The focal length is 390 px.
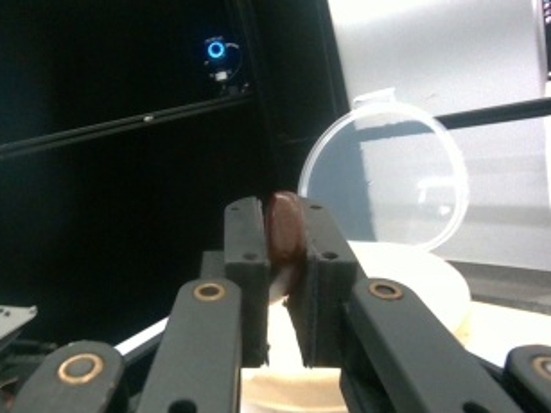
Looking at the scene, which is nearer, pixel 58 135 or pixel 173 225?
pixel 58 135

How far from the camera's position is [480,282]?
175.0 centimetres

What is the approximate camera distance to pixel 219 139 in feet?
4.869

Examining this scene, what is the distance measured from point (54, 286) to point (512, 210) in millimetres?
1701

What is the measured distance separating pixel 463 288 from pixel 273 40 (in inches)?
58.64

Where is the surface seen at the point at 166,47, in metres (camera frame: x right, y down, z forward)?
(-0.383, -0.554, 1.328)

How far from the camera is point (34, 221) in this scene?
3.437ft

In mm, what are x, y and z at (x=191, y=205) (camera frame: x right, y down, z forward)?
(-309, -3, 1401)

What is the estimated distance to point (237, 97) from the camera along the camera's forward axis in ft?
5.014

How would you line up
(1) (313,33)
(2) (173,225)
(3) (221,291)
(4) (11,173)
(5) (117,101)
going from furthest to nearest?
(1) (313,33) > (2) (173,225) > (5) (117,101) > (4) (11,173) > (3) (221,291)

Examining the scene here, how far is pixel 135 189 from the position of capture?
4.117 ft

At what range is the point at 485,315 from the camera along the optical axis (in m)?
0.521

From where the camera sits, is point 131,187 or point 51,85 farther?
point 131,187

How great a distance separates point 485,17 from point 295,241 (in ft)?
5.537

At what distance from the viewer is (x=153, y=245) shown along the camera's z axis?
130.6 centimetres

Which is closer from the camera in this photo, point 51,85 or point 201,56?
point 51,85

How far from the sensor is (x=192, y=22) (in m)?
1.400

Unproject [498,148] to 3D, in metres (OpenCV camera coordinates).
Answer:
(0.858, -0.227, 1.597)

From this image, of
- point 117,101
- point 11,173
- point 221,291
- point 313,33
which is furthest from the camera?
point 313,33

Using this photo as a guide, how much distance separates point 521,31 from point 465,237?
0.828m

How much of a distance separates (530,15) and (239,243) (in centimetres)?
168.5

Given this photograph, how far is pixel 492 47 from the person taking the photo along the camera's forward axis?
147.6 cm

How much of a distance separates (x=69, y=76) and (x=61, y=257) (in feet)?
1.774
